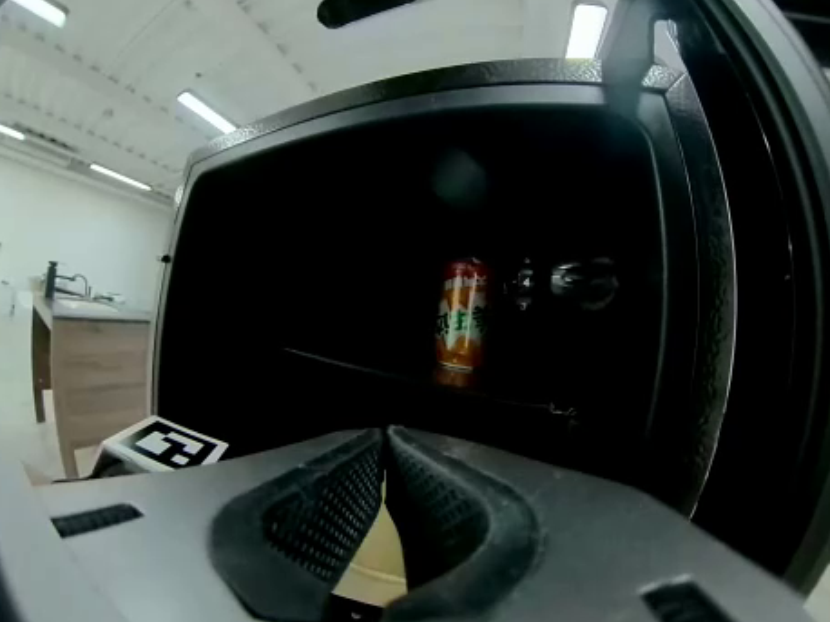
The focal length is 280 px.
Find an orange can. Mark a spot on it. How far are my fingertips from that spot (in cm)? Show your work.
Where the fingertips would meet: pixel (369, 412), depth ≈ 10.7 cm
Orange can: pixel (461, 321), depth ≈ 28.6 cm
Ahead = object depth - fingertip depth = 28.6 - 10.7 = 17.9 cm
Right of the fingertips ≈ 8.6 cm
Down from the fingertips ≈ -1.1 cm
Distance = √(ahead² + right² + down²) = √(17.9² + 8.6² + (-1.1)²) = 19.9 cm
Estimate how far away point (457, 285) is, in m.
0.293
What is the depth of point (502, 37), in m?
1.646
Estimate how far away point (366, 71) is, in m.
2.209
